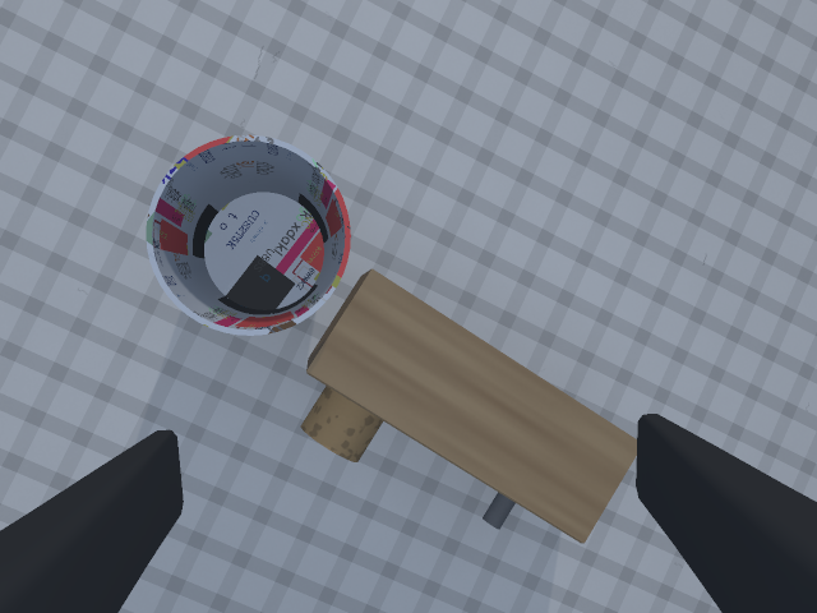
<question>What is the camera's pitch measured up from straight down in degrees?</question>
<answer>7 degrees</answer>
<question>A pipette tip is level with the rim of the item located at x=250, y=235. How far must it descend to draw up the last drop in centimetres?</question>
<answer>4.8 cm</answer>
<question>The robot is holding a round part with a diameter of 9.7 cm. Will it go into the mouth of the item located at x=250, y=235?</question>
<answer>no</answer>
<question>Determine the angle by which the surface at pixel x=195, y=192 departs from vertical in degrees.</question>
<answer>5 degrees</answer>
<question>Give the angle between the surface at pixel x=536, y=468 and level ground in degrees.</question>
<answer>0 degrees</answer>
